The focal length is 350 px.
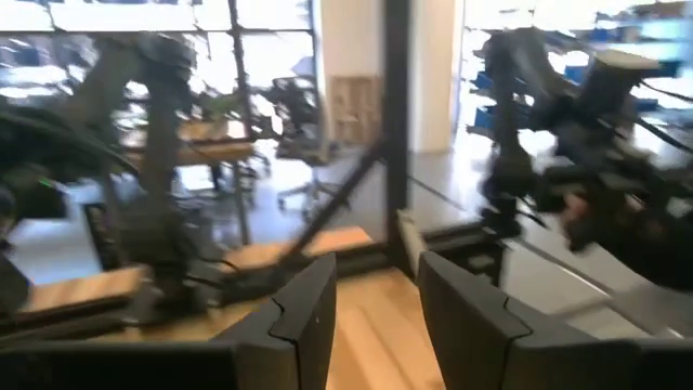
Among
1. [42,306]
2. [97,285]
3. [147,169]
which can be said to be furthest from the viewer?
[97,285]

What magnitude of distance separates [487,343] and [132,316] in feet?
1.820

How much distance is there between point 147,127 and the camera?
1.581ft

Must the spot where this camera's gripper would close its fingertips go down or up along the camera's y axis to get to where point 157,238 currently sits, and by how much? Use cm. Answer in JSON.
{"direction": "down", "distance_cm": 3.5}

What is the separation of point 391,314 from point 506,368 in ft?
1.524

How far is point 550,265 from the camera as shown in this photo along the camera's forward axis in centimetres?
212.8

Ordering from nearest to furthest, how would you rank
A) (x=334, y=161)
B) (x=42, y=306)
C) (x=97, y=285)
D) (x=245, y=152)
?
(x=42, y=306), (x=97, y=285), (x=245, y=152), (x=334, y=161)

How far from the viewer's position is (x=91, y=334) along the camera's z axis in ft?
1.569

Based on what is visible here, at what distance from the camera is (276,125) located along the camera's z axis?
2137 millimetres

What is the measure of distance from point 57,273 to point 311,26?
138.76 inches

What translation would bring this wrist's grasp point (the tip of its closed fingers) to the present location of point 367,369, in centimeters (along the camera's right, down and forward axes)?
(1.2, 18.3, 30.3)

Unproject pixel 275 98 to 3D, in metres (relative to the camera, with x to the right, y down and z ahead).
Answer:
(-0.422, -0.579, 2.022)

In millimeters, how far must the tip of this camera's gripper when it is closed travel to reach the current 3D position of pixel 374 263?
506

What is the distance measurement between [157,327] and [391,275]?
0.362 meters

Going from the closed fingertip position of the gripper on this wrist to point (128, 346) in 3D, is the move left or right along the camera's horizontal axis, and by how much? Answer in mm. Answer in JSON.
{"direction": "left", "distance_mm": 32}

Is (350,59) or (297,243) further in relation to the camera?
(350,59)

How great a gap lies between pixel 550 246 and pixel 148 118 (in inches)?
99.64

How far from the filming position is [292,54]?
426.4cm

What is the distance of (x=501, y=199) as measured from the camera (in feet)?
2.204

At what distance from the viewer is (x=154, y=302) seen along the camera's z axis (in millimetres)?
502

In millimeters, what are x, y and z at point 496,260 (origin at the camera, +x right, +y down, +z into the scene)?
(287, 121, 679)

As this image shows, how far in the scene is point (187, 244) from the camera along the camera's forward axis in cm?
50.4

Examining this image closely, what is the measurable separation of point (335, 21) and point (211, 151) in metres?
3.290

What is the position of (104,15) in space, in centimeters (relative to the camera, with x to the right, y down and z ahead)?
(-245.8, -183.9, 349.0)

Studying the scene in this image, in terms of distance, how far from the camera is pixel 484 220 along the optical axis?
0.709 meters

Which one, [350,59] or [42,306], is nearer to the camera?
[42,306]
